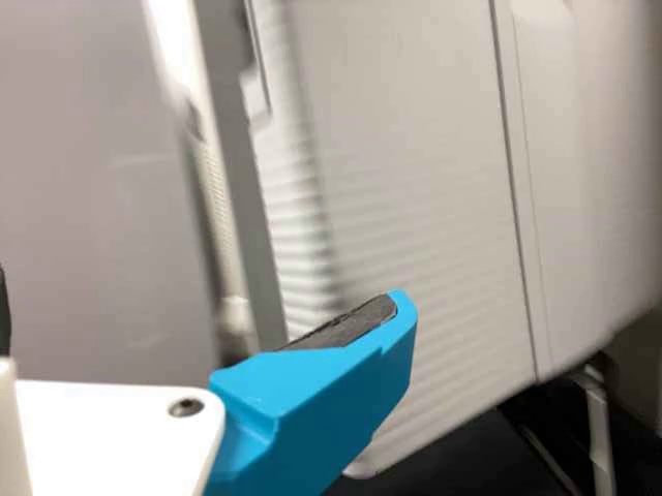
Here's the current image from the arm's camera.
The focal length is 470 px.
Along the camera's viewing axis, the spot at [34, 354] is 36.5 centimeters out.
